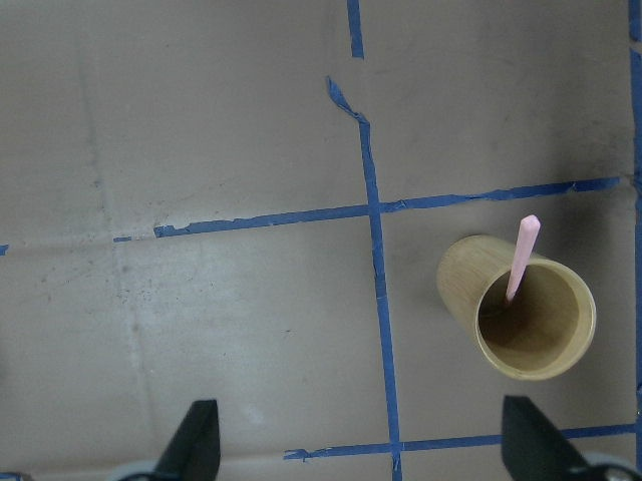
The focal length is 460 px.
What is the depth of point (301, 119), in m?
0.417
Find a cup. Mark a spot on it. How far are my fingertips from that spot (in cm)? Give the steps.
Where the fingertips would meet: pixel (358, 411), depth ≈ 16.0 cm
Cup: pixel (534, 338), depth ≈ 35.4 cm
Ahead = object depth − fingertip depth = 35.4 − 16.0 = 19.4 cm
Right of the fingertips ≈ 14.8 cm
Down from the fingertips ≈ 1.7 cm
Straight-line distance = √(ahead² + right² + down²) = √(19.4² + 14.8² + 1.7²) = 24.5 cm
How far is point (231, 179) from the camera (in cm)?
42.8
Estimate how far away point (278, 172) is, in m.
0.425
